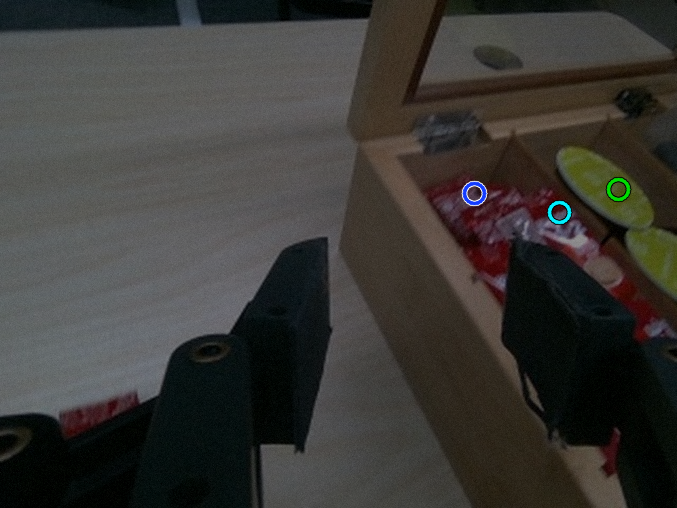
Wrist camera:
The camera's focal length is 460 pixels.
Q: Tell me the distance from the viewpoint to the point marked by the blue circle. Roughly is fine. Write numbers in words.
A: Twenty-one centimetres.
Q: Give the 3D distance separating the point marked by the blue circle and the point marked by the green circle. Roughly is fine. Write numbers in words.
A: Seven centimetres.
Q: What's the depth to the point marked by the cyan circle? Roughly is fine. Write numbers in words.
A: Nineteen centimetres.
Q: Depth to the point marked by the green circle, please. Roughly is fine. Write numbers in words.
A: Twenty centimetres.
